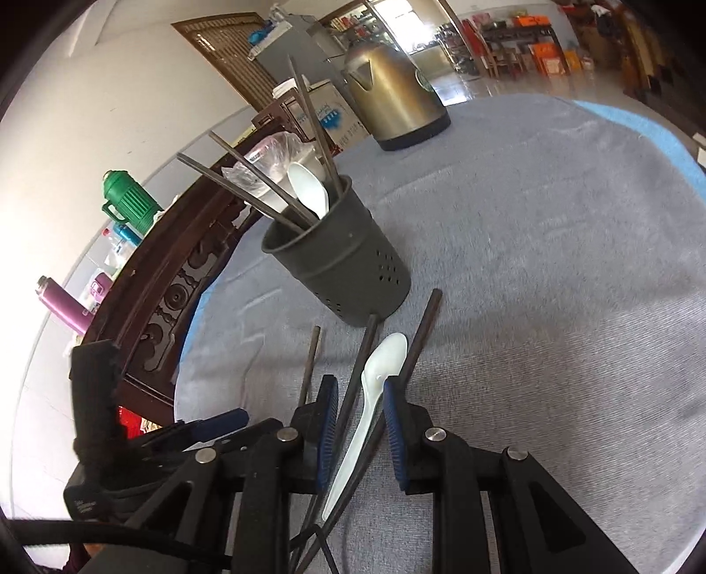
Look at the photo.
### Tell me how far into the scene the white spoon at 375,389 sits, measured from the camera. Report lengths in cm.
17.3 centimeters

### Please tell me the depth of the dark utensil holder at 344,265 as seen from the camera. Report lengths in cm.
17.6 centimeters

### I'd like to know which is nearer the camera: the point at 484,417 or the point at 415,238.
The point at 484,417

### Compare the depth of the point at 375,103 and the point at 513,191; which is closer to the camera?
The point at 513,191

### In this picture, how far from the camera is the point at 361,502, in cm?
14.0 centimeters

